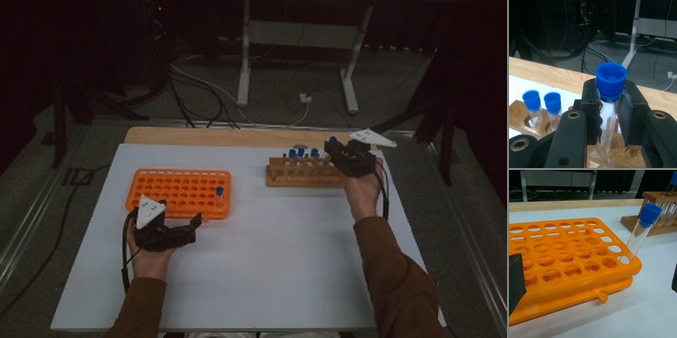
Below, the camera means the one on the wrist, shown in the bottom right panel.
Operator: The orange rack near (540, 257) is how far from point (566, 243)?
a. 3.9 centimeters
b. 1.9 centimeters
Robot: a. 3.9 centimeters
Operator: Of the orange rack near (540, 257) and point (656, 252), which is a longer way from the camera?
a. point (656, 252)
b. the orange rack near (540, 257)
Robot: a. point (656, 252)
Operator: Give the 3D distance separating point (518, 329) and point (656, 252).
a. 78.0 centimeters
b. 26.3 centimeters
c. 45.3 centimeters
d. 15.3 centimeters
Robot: b. 26.3 centimeters
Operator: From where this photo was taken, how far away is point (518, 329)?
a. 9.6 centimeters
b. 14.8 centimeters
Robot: b. 14.8 centimeters
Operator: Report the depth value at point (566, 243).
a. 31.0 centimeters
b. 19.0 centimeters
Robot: b. 19.0 centimeters
